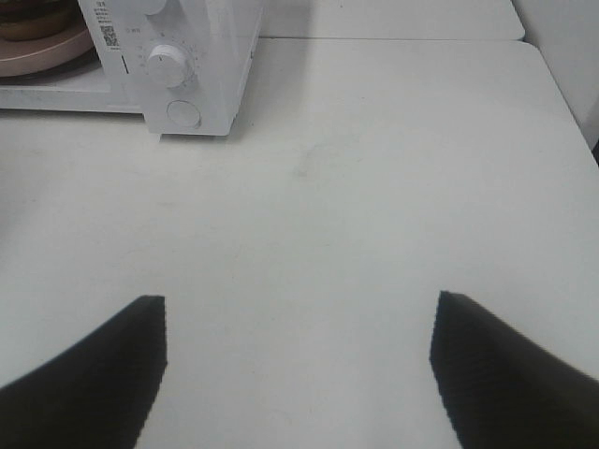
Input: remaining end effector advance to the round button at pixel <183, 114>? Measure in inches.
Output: approximately 16.3 inches
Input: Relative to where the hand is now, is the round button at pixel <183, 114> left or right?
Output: left
